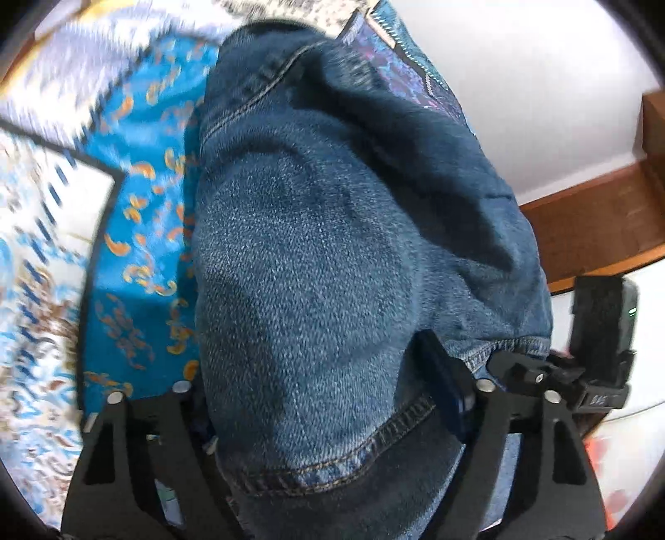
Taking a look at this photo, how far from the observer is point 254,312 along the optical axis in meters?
0.068

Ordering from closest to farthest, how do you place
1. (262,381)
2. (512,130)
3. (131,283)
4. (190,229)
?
(262,381) < (131,283) < (190,229) < (512,130)

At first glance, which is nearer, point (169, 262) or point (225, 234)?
point (225, 234)

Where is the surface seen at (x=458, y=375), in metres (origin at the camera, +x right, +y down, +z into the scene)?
(0.043, 0.037, 0.075)

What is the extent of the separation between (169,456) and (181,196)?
0.383 ft

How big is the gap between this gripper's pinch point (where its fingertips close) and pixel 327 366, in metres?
0.063

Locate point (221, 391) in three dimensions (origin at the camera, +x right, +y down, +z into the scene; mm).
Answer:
(-33, 37, 64)

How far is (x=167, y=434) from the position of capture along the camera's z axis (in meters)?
0.048

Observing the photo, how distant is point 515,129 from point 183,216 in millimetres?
1899

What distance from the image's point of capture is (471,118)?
48.06 inches

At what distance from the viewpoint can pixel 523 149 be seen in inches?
51.44

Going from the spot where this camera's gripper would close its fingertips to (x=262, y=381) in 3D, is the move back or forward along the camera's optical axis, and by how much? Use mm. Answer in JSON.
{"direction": "back", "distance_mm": 68}

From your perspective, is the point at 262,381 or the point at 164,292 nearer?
the point at 262,381

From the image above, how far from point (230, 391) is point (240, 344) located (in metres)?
0.015

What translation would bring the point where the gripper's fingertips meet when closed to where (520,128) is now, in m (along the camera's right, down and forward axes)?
(1.246, -0.962, 1.024)

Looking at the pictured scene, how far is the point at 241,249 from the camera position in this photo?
0.074 m

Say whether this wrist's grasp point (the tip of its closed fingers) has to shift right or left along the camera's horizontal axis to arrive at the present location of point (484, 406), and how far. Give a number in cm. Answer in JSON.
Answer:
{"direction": "right", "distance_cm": 4.8}

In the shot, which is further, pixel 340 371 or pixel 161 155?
pixel 161 155

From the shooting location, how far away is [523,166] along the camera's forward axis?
145.7 cm

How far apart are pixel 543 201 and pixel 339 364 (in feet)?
8.043

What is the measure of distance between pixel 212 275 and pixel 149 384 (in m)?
0.067

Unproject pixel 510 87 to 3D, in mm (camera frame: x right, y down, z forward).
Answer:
(1022, -1040, 908)

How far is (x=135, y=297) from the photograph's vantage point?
0.087m

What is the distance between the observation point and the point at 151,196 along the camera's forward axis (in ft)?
0.334

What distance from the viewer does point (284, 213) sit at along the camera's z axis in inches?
3.16

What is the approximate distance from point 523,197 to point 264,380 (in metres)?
2.527

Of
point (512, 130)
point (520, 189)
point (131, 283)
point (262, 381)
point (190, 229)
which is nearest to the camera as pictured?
point (262, 381)
